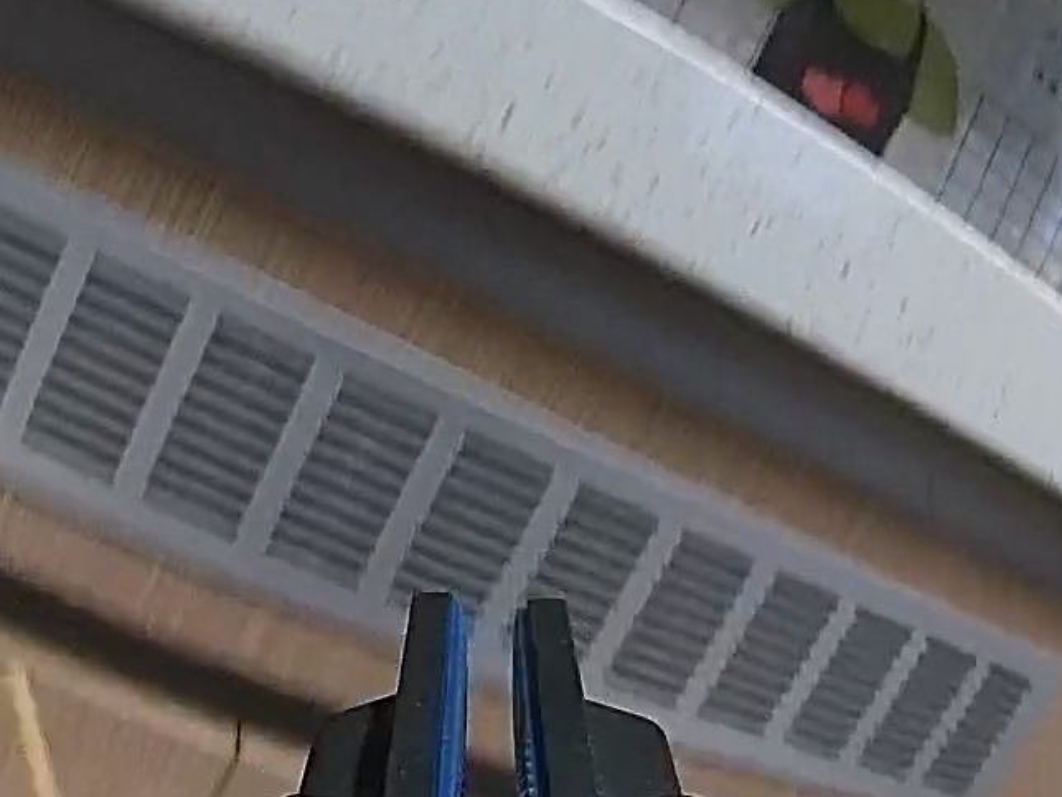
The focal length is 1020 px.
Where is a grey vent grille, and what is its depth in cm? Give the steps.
Location: (122, 377)
Opposite edges: (212, 569), (331, 311)
Size in the image = √((331 - 212)² + (569 - 311)²) = 284 px
True size ≈ 8.0 cm
Depth = focal length × true size / size in the image = 1020 × 8.0 / 284 = 28.7 cm
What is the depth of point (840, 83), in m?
0.881
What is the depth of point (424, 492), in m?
0.283
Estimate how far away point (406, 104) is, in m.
0.240
